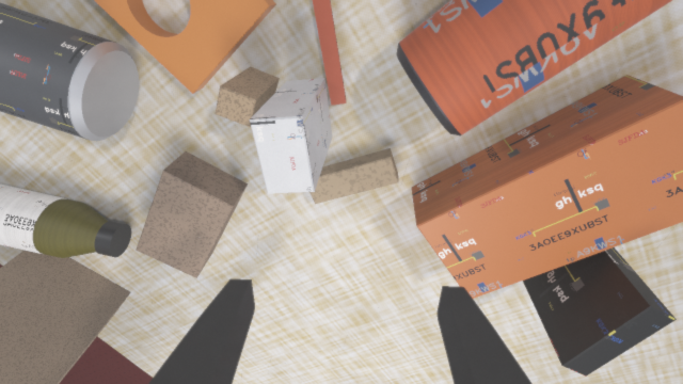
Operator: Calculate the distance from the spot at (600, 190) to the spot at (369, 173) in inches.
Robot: roughly 5.6 inches
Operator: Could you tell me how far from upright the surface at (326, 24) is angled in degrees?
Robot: roughly 90 degrees
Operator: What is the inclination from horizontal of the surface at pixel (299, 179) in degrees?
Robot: roughly 0 degrees
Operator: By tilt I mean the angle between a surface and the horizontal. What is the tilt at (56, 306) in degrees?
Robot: roughly 90 degrees
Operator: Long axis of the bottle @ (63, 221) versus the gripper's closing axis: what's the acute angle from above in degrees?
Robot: roughly 11 degrees
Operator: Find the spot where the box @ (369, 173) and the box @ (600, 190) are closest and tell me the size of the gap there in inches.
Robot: roughly 0.7 inches
